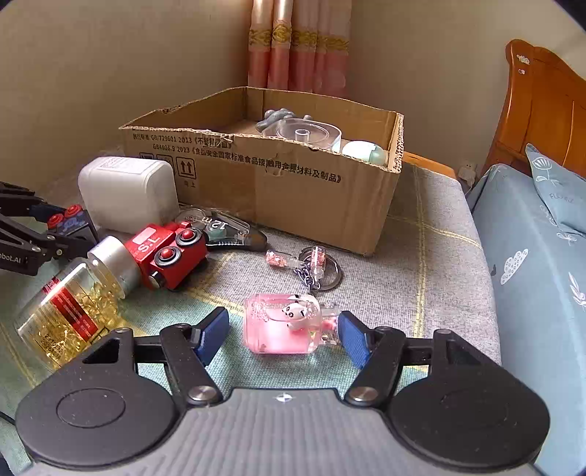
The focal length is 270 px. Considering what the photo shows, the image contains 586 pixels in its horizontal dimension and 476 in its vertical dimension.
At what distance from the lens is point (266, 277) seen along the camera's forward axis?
0.636 ft

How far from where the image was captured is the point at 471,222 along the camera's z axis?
0.270m

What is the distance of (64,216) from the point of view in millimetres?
190

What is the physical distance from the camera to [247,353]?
15.0cm

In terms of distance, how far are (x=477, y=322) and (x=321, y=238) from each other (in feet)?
0.472

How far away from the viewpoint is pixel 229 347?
0.498 feet

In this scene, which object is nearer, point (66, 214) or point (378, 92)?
point (66, 214)

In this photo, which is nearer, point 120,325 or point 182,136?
point 120,325

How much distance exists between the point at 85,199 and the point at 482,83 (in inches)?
56.54

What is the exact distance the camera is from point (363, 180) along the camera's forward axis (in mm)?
166

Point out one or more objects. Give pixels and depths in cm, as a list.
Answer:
- tape dispenser (219, 229): 21.1 cm
- pink panda keychain case (284, 324): 12.7 cm
- red toy train (168, 250): 16.3 cm
- box (293, 183): 18.8 cm

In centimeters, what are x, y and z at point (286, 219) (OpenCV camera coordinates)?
(0.3, -2.5, 21.1)

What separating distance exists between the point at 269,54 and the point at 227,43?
115 millimetres

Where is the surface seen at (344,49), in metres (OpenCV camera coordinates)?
(0.231, -0.762, 0.808)

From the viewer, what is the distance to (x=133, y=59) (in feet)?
1.130

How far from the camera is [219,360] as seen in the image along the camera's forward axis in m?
0.145

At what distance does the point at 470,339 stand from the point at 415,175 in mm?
257

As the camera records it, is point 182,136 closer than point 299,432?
No
